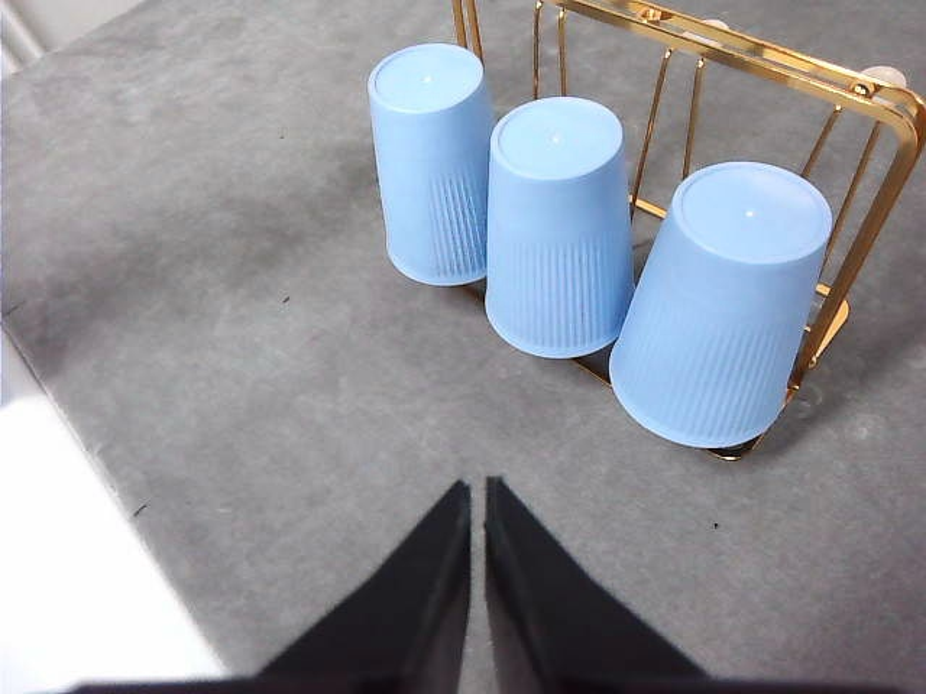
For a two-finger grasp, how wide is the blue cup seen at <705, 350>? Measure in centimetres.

Approx. 6.6 cm.

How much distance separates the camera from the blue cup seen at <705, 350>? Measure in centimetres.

Approx. 26.2 cm.

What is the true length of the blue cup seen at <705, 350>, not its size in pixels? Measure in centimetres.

Approx. 12.7 cm.

